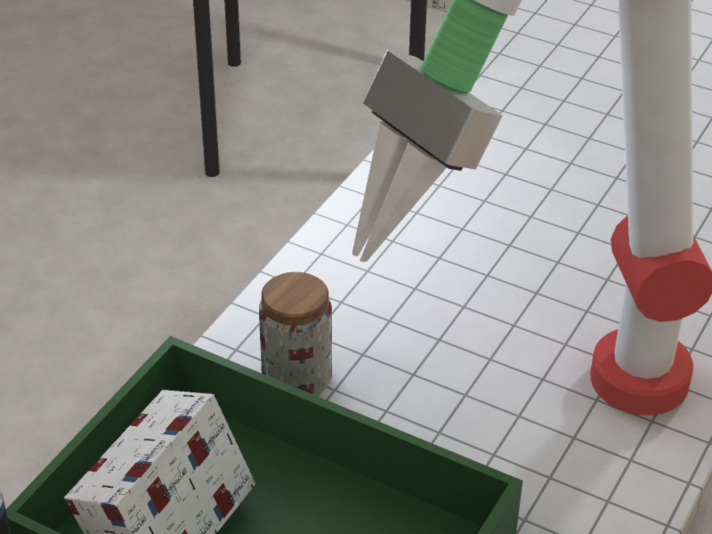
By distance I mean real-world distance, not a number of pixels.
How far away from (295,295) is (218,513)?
230mm

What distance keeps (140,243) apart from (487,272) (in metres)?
1.161

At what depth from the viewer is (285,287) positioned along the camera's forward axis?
1461 millimetres

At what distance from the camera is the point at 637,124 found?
1.289 meters

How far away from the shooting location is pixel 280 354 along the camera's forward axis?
1464 millimetres

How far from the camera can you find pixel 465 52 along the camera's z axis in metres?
1.273

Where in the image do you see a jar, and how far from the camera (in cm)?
[296, 331], 144.1 cm

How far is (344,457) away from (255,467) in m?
0.087

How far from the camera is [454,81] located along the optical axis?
128.2cm

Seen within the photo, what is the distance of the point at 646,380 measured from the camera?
1.487 m

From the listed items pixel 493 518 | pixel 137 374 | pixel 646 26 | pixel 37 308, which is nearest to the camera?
pixel 646 26

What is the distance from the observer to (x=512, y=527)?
1.358 metres

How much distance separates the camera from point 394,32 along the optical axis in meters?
3.235

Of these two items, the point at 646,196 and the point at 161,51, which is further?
the point at 161,51

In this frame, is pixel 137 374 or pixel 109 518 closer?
pixel 109 518

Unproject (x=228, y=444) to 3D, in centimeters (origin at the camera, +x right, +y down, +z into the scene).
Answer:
(-11.6, 16.2, 135.8)

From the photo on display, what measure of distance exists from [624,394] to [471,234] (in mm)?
311

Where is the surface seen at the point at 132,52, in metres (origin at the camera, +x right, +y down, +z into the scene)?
(-0.474, -0.454, 3.163)
